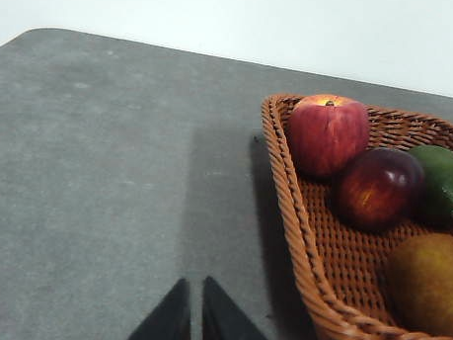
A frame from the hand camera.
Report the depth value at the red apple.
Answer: 36.7 cm.
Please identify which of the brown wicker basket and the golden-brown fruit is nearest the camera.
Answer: The golden-brown fruit.
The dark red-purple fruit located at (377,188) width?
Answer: 6.9 cm.
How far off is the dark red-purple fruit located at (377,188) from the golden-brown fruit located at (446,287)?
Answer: 9.1 cm.
